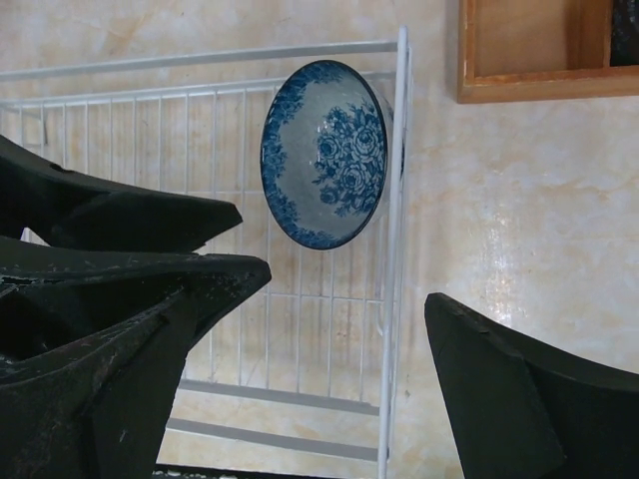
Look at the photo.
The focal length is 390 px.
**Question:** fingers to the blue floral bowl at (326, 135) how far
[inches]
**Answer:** Around 7 in to the blue floral bowl at (326, 135).

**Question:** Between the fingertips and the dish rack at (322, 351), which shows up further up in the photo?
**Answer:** The fingertips are further up in the photo.

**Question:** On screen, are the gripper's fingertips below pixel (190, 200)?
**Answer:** Yes.

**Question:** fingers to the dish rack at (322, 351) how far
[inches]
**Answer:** Around 9 in to the dish rack at (322, 351).

